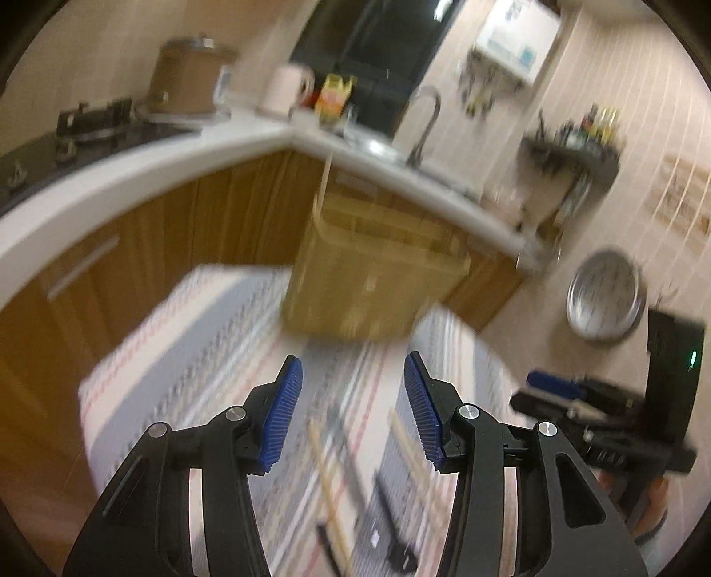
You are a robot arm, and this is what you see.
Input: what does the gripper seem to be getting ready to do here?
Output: probably sorting utensils into a container
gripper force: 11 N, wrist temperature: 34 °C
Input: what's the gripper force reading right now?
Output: the gripper force reads 11 N.
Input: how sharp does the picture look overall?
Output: pretty soft and blurry
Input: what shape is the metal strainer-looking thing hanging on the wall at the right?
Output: round, like a bowl
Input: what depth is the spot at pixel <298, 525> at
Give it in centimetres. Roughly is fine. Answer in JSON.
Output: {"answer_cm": 17}
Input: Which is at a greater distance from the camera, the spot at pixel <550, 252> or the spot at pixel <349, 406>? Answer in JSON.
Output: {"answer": "spot at pixel <550, 252>"}
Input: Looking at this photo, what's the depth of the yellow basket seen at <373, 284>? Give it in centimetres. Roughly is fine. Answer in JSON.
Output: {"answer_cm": 28}
